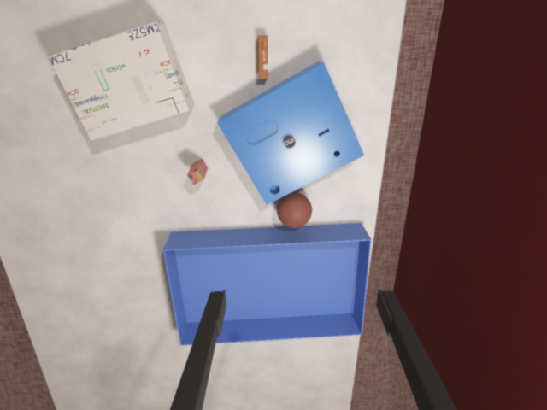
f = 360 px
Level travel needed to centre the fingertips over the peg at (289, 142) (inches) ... 1
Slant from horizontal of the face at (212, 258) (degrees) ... 0
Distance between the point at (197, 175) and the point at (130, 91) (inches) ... 5
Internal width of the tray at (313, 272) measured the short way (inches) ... 8
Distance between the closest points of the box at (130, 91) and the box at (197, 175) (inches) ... 3
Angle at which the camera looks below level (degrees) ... 65
